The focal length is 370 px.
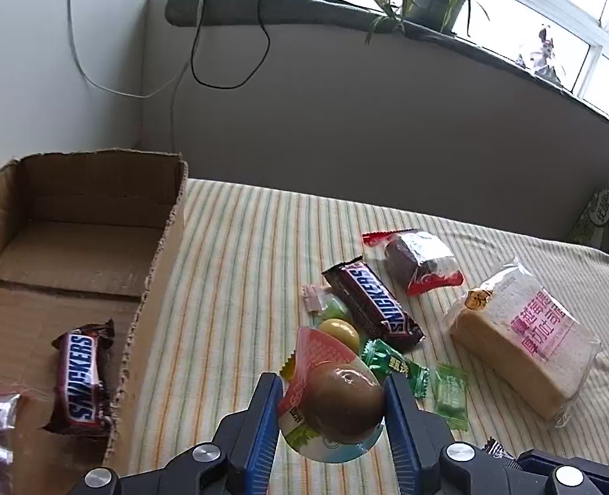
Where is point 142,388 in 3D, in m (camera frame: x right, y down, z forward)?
(-0.088, 0.072, 0.173)

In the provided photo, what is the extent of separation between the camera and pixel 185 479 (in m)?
0.06

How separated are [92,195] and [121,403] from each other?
208 millimetres

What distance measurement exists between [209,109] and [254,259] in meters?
0.50

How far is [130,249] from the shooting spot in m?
0.25

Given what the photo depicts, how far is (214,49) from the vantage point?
59.4cm

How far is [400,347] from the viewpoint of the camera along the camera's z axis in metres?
0.23

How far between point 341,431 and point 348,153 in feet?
2.21

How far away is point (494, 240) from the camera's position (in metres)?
0.37

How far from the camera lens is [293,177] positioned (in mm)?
750

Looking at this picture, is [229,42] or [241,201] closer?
[241,201]

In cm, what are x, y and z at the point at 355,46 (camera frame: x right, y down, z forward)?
(8.6, -36.9, 59.8)

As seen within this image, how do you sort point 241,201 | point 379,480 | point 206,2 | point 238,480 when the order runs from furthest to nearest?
point 206,2
point 241,201
point 379,480
point 238,480

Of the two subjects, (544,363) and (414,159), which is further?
(414,159)

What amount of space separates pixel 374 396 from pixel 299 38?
2.129ft

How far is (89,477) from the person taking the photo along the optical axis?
6.0 centimetres

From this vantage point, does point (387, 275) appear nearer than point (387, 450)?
No

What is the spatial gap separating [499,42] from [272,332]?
1538mm

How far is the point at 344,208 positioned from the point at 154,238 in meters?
0.18

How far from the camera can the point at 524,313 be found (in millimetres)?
222

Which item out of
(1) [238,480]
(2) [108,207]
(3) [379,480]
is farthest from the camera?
(2) [108,207]

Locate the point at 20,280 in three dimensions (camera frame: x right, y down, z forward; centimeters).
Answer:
(-20.4, 1.6, 20.6)

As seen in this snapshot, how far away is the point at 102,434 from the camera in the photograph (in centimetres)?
13.3
